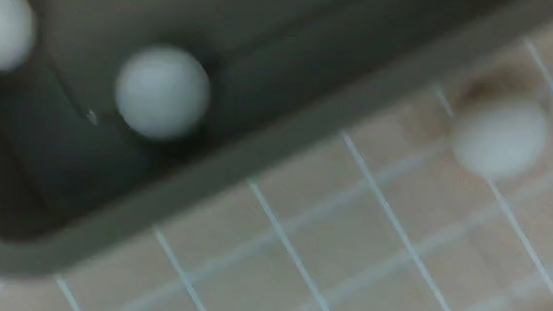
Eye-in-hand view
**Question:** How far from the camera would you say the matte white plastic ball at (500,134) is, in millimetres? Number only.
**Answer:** 369

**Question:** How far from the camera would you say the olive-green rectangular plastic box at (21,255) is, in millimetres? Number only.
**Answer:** 293

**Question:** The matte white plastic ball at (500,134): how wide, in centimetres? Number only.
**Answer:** 4.1

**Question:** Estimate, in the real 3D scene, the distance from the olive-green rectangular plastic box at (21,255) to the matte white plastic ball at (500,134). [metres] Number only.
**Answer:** 0.204

